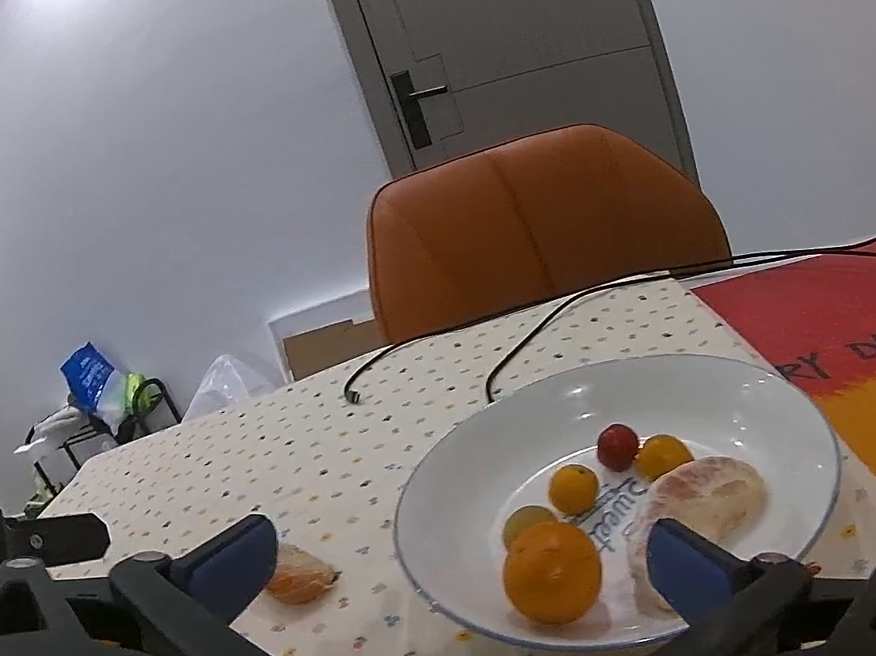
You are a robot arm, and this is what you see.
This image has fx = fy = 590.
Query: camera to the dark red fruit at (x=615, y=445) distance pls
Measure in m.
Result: 0.288
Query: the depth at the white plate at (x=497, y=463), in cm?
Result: 31.2
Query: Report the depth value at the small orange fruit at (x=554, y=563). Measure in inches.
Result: 8.2
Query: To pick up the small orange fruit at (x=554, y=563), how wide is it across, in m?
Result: 0.037
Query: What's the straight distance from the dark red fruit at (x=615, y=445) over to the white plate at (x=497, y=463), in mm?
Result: 64
